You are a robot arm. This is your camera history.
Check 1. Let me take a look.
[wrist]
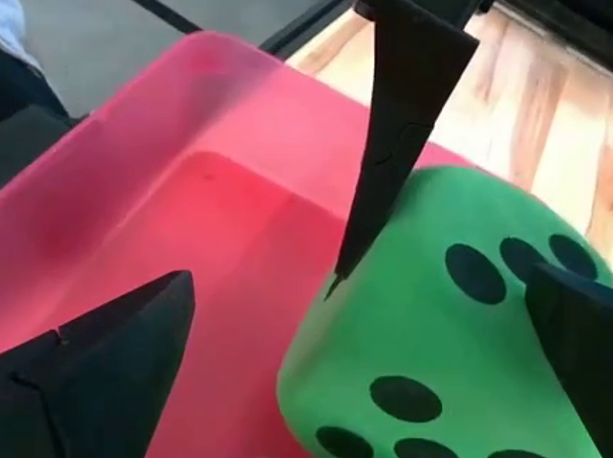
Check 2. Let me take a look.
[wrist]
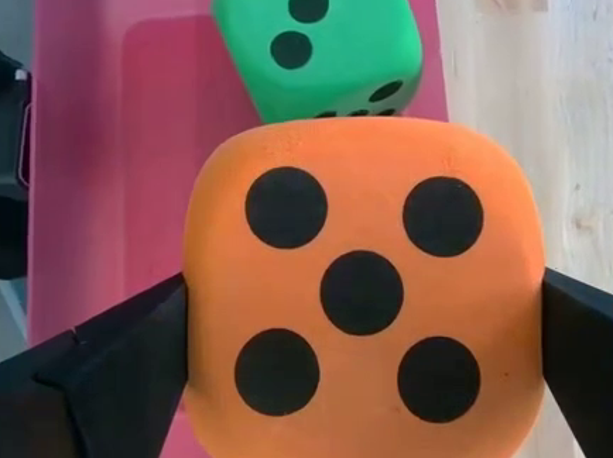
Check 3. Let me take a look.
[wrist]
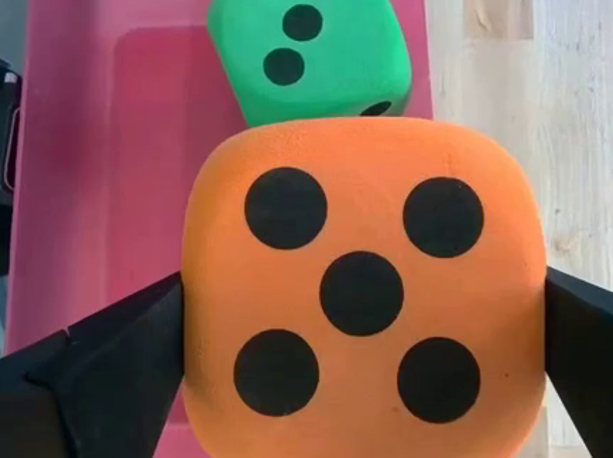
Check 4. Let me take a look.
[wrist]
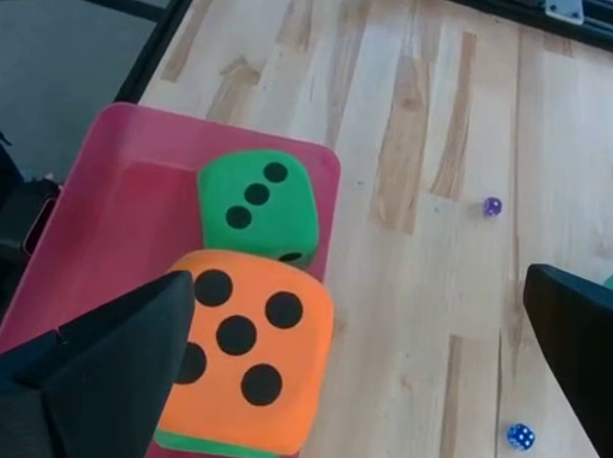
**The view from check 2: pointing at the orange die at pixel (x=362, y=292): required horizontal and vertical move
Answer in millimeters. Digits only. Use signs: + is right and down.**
-3, -8

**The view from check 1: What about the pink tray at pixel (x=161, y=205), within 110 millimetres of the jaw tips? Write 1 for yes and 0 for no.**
0

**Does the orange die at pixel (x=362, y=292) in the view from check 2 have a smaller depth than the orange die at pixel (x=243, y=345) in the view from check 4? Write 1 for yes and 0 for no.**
1

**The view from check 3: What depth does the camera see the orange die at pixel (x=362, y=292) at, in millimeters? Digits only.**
96

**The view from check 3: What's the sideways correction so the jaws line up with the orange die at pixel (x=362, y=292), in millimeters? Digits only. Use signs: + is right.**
-3

